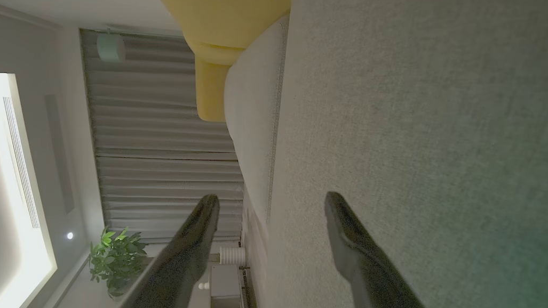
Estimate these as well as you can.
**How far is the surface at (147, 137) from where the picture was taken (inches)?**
That's 137.1 in.

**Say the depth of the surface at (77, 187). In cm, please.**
The camera is 334.6 cm from the surface at (77, 187).

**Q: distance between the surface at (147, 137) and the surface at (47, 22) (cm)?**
~153.9 cm

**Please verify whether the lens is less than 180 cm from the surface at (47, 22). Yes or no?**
No.

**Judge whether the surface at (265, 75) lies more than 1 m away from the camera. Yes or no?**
No.

